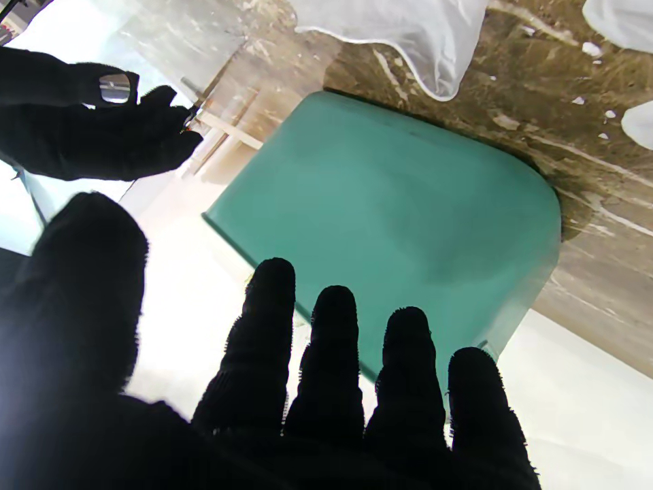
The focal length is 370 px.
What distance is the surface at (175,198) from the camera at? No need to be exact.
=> 1.00 metres
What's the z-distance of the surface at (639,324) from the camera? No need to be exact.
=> 0.33 metres
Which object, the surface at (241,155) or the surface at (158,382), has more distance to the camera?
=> the surface at (241,155)
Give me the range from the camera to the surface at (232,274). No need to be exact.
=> 0.80 metres
